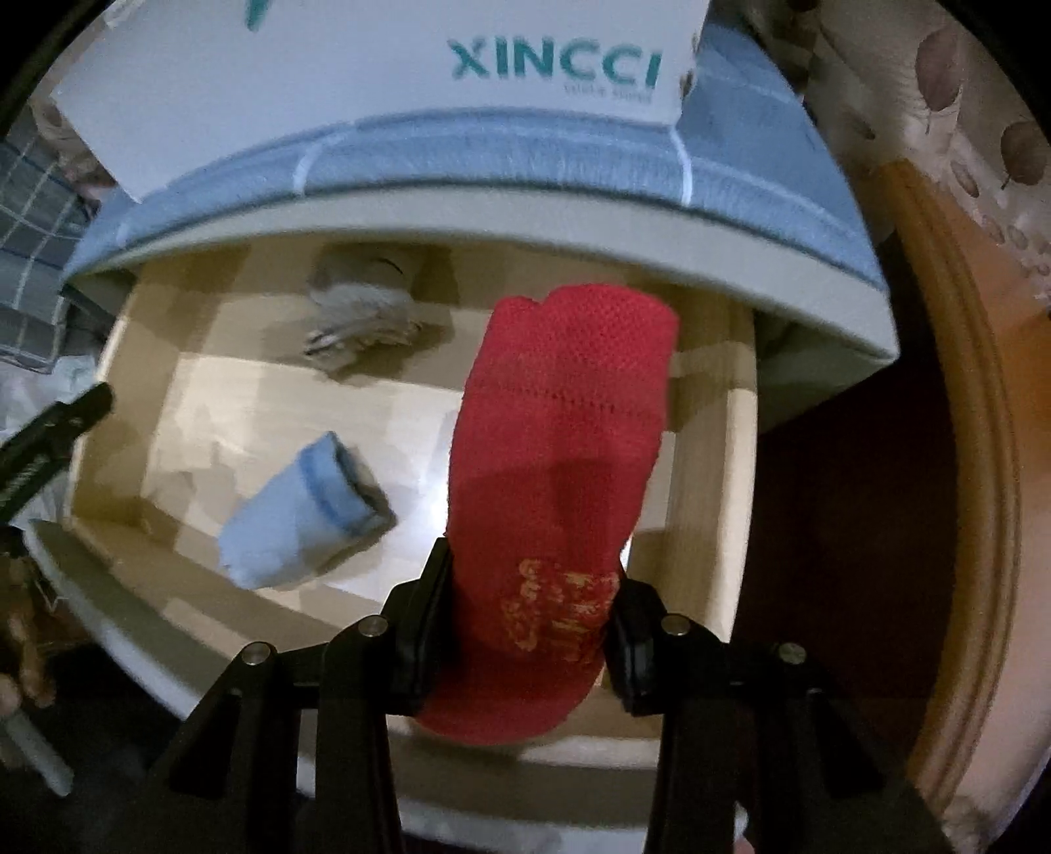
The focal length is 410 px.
in the frame, does the rolled red knit underwear at (559, 473) sit left or right of the light blue roll at (306, 519)?
a: right
b: left
a: right
Judging by depth from the camera, is the rolled red knit underwear at (559, 473) farther or closer than the light blue roll at (306, 519)?
a: closer
b: farther
a: closer
Is the rolled red knit underwear at (559, 473) too wide for gripper fingers that max out at 0.7 inches?
a: No
b: Yes
b: Yes
